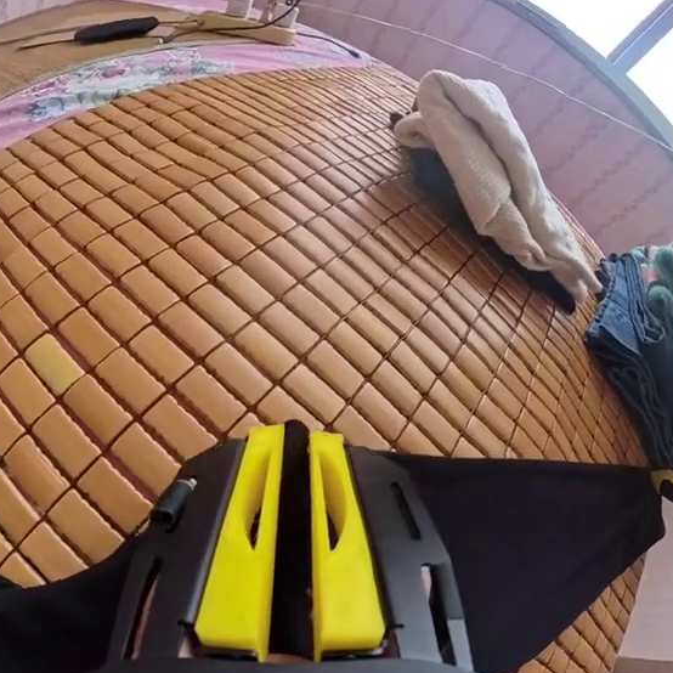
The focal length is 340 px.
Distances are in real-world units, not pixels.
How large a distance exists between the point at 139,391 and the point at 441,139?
15.41 inches

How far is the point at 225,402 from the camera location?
204mm

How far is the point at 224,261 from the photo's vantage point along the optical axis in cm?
25.9

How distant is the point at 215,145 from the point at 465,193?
271 millimetres

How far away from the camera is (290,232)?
0.303 meters

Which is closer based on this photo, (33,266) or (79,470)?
(79,470)

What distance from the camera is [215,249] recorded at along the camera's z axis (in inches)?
10.33

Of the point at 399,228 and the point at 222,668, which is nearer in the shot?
the point at 222,668

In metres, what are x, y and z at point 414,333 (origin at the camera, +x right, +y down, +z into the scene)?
(0.068, -0.004, 0.299)

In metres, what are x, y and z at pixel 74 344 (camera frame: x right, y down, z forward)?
(-0.167, -0.004, 0.182)

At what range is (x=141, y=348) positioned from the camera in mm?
199

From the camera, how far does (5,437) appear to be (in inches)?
5.37

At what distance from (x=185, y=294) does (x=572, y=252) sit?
46.2 centimetres

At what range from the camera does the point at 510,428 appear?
293 millimetres

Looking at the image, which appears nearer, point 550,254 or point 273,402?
point 273,402

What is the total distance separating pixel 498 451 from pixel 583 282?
0.316m

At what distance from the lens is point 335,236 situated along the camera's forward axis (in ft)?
1.057

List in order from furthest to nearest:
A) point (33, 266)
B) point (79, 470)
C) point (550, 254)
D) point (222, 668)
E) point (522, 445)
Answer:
point (550, 254), point (522, 445), point (33, 266), point (79, 470), point (222, 668)

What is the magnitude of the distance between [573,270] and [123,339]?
511 millimetres

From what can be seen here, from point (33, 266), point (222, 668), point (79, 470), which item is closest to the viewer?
point (222, 668)

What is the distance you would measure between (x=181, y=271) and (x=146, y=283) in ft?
0.091

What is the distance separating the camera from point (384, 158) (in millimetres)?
445

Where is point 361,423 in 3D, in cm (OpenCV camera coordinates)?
(1.8, 6.0, 23.4)
